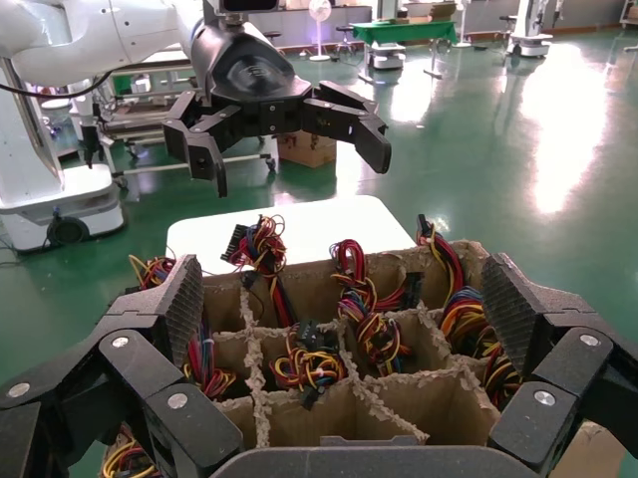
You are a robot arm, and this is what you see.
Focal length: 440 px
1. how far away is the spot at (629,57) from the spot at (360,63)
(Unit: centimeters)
Around 365.5 centimeters.
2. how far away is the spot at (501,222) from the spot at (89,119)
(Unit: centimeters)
Around 223.3 centimeters.
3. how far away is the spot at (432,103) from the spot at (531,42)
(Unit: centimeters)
Around 300.8 centimeters.
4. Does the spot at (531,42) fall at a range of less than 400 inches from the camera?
Yes.
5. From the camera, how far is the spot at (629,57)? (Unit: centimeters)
Around 595.3 centimeters.
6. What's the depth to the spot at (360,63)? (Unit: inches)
Around 235.3 inches.
